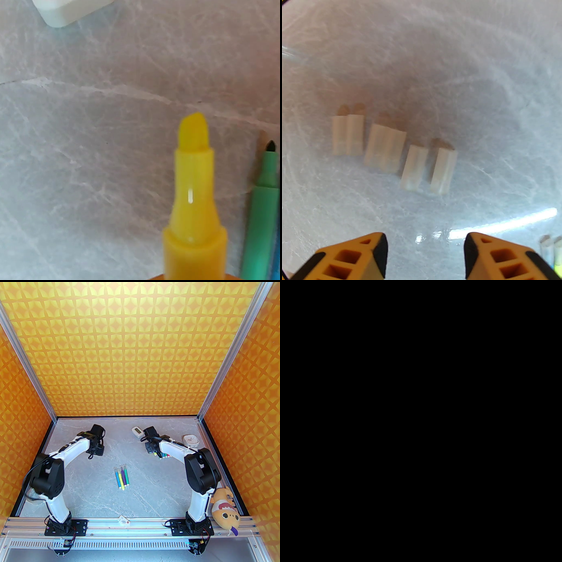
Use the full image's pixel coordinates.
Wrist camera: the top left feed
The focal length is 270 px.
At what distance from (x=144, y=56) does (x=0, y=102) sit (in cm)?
9.1

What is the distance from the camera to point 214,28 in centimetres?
14.9

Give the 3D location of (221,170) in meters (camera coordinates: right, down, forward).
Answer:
(0.044, 0.016, 0.141)

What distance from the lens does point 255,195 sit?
0.428 feet

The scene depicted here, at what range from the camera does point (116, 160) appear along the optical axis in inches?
5.60

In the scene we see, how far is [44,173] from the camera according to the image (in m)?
0.142

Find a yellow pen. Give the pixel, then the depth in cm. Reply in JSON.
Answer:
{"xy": [192, 203], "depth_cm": 5.5}

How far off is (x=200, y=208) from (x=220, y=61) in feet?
0.377

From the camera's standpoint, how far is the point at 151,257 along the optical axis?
13.7 cm

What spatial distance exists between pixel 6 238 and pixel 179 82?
137 mm

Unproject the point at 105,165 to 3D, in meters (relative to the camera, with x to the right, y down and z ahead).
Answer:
(-0.018, 0.013, 0.142)

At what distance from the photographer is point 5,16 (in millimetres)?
152

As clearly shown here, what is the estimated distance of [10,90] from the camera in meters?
0.147

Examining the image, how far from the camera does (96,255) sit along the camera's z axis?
0.137 m

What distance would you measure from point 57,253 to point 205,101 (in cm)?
11.9
